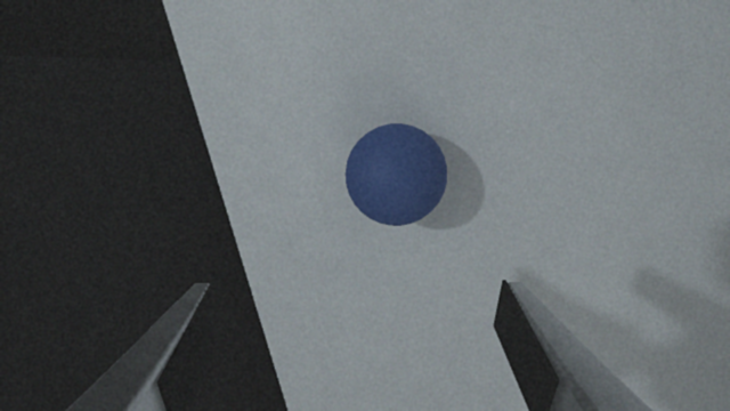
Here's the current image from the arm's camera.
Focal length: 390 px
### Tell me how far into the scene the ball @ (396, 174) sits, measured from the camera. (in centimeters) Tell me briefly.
Roughly 22 centimeters from the viewpoint.

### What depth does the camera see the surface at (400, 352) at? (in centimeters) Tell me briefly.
About 34 centimeters from the camera.

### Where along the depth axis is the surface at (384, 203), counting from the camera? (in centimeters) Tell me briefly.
Maybe 23 centimeters.

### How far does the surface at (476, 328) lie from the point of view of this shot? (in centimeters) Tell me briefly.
The depth is 32 centimeters.

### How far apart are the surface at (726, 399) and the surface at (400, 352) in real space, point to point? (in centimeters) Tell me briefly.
roughly 25 centimeters

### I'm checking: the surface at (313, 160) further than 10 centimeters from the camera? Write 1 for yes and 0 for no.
1

